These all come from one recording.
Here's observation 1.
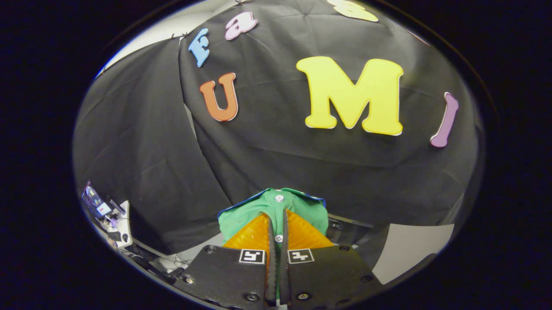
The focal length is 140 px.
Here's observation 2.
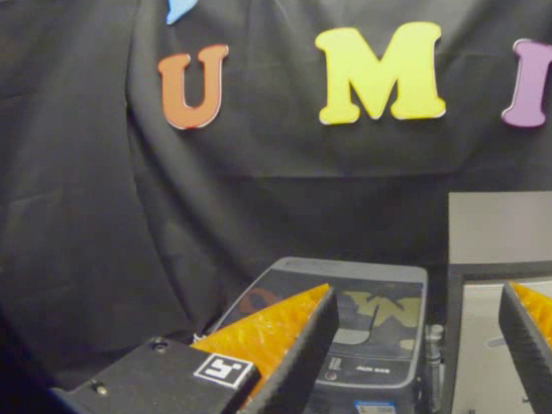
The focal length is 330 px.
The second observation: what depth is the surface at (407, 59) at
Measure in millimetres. 730 millimeters
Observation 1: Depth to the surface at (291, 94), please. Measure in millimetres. 466 millimeters
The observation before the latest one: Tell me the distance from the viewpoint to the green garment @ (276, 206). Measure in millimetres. 133 millimeters
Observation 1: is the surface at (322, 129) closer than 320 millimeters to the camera no
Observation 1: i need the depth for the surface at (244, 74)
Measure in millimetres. 487 millimeters
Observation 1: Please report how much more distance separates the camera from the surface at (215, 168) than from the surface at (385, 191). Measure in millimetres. 513 millimeters
